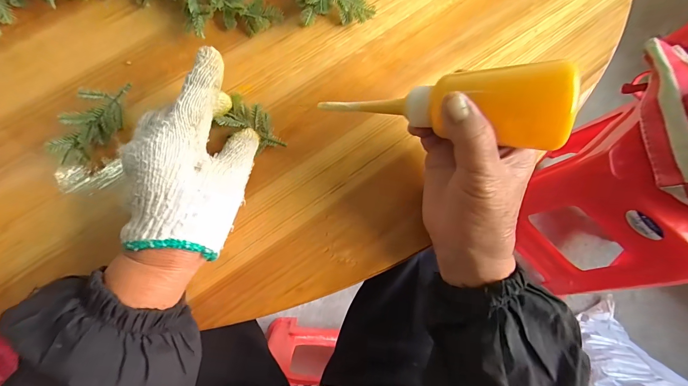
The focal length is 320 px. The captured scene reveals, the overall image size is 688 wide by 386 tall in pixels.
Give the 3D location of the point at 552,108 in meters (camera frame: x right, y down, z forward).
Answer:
(0.121, -0.049, 0.188)

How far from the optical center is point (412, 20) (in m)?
0.354

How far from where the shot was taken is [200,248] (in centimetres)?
23.2

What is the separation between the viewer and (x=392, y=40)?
1.134 feet

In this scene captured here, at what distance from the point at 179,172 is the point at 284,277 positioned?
123 mm

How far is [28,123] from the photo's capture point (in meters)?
0.322

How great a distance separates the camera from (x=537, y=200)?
80.0cm

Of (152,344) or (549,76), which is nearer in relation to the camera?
(549,76)

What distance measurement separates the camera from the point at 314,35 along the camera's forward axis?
0.346 metres

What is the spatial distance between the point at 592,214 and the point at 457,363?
621mm

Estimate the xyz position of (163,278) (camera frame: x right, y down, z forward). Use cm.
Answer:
(-12.5, 6.0, 22.5)

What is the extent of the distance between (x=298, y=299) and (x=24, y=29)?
40.6 cm

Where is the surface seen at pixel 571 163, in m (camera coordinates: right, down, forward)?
(0.499, -0.065, 0.713)

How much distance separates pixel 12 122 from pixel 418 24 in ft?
1.393

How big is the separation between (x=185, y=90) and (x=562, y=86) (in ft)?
0.850

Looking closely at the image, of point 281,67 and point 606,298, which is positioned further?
point 606,298

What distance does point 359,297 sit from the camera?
50.3 centimetres

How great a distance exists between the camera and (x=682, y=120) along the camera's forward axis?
1.780 ft

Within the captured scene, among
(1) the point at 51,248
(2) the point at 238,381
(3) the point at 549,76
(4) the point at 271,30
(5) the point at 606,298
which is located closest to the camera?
(3) the point at 549,76

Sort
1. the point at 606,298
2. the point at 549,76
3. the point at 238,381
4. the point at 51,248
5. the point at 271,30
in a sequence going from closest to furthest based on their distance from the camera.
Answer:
the point at 549,76, the point at 51,248, the point at 271,30, the point at 238,381, the point at 606,298

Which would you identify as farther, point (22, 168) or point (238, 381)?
point (238, 381)

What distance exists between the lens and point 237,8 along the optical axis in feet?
1.108

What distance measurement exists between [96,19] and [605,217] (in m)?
0.891
